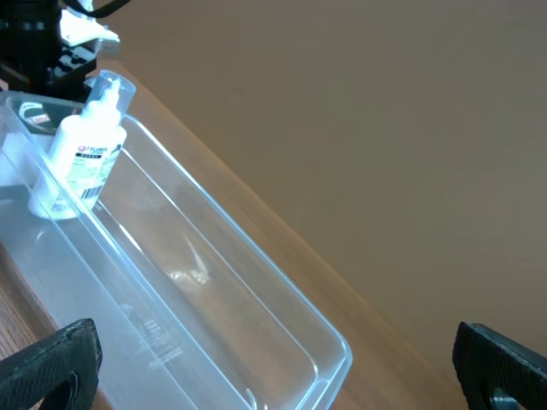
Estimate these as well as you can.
Compared with the fingertips, the container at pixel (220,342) sits off to the side by 6 centimeters left.
Compared with the fingertips, the bottle sits off to the side by 16 centimeters left.
The forward offset of the container from the gripper's fingertips along the gripper's axis is 19 centimeters.
